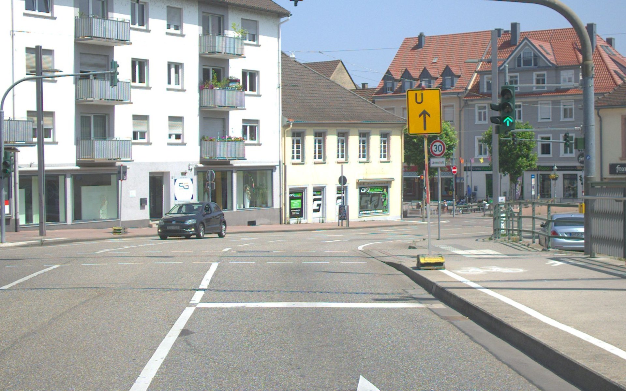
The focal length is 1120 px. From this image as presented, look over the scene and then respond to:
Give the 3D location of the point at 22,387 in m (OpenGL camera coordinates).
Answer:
(-2.16, -1.46, -8.35)

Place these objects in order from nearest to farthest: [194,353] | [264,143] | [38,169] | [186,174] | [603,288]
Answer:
[194,353] → [603,288] → [38,169] → [186,174] → [264,143]

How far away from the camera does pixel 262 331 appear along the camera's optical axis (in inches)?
456

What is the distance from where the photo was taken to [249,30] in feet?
206

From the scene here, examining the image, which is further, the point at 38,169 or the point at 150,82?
the point at 150,82

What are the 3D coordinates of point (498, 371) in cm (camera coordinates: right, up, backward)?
(152, -145, -903)

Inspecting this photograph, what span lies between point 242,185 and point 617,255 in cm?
4499

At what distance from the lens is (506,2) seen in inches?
848

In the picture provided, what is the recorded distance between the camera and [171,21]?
5713cm

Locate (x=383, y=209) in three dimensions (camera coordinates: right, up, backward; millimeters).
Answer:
(4825, -1199, -74065)

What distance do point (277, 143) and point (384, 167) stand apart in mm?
11082

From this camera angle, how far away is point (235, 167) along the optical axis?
61826 mm

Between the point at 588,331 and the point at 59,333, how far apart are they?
205 inches

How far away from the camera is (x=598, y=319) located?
1130cm

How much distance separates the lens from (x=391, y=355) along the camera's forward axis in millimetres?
9962

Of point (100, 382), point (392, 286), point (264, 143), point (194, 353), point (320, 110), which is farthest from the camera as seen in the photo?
point (320, 110)

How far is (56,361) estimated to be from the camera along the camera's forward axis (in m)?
9.47

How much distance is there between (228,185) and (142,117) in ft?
30.0

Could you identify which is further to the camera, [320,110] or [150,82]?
[320,110]

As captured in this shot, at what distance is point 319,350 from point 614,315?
11.0 feet

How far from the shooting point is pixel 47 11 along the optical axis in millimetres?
50340

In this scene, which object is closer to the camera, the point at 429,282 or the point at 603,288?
the point at 603,288

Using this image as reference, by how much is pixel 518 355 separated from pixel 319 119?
5801 centimetres
